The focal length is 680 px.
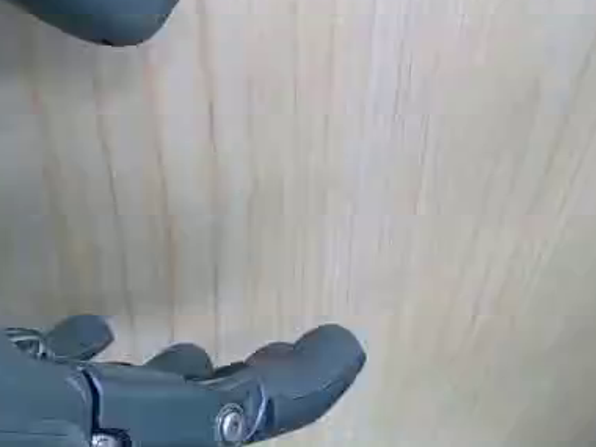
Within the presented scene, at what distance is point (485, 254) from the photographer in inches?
11.06

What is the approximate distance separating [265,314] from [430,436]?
0.184m

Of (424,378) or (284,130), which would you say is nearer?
(284,130)

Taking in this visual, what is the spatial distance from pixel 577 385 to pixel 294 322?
252mm

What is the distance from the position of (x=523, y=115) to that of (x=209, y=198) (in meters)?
0.111

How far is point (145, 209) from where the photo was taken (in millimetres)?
177

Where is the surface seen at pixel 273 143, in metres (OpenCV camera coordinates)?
(-0.007, -0.022, 0.185)

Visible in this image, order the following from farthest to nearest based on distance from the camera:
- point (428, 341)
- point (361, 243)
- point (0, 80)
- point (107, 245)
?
point (428, 341), point (361, 243), point (107, 245), point (0, 80)

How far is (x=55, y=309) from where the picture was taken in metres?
0.184

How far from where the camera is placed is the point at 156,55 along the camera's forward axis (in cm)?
14.9

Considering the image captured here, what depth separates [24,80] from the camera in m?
0.136

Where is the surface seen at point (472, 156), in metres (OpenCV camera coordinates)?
(0.056, -0.023, 0.234)

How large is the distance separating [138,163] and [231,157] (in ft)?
0.087

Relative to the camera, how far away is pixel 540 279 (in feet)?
1.046

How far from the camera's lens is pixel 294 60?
17.0 centimetres

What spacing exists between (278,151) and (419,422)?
0.219 m

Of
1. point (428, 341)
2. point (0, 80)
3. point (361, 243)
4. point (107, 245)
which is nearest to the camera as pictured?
point (0, 80)

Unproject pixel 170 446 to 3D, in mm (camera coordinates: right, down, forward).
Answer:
(-20, 35, 108)

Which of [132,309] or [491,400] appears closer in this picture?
[132,309]

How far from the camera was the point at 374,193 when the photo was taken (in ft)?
0.727

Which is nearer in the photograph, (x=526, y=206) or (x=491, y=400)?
(x=526, y=206)

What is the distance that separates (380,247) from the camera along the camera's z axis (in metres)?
0.242
